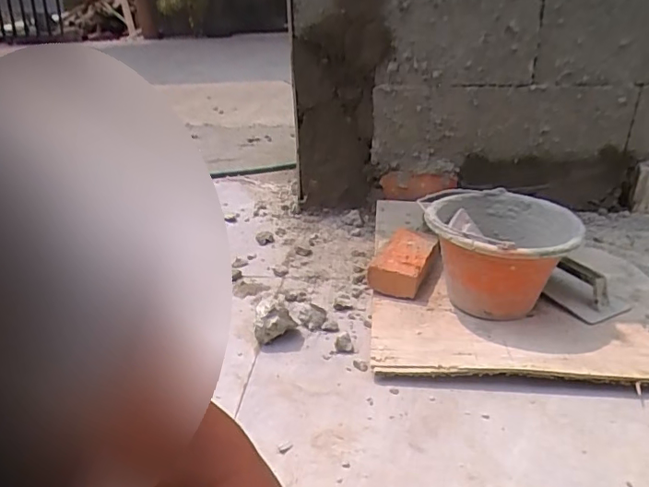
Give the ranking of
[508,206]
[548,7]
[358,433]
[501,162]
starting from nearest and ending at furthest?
[358,433], [508,206], [548,7], [501,162]

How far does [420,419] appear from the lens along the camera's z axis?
28.22 inches

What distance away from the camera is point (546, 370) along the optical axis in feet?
2.47

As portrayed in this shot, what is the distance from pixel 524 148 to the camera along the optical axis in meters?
1.26

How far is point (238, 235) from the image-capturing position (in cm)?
125.8

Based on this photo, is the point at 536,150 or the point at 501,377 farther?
the point at 536,150

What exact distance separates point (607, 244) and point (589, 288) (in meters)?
0.28

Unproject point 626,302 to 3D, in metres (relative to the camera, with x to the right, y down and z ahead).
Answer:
(0.548, 0.106, 0.938)

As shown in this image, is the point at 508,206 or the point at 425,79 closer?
the point at 508,206

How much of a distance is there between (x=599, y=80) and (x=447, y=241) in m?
0.69

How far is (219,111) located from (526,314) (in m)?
2.03

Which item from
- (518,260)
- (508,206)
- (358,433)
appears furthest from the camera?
(508,206)

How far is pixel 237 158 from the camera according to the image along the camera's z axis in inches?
70.85

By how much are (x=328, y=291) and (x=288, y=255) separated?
0.16 metres

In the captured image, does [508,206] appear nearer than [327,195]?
Yes

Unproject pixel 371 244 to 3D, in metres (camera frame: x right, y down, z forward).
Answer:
(0.105, 0.003, 1.162)

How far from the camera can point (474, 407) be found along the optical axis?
0.73 meters

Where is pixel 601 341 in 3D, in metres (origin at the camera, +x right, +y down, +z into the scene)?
(0.445, 0.158, 0.829)

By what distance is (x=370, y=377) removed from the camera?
2.595 ft

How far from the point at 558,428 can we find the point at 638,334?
0.28 m

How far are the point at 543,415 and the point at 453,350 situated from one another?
15.4 centimetres

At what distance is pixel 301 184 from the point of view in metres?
1.34

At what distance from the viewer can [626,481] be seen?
0.62m
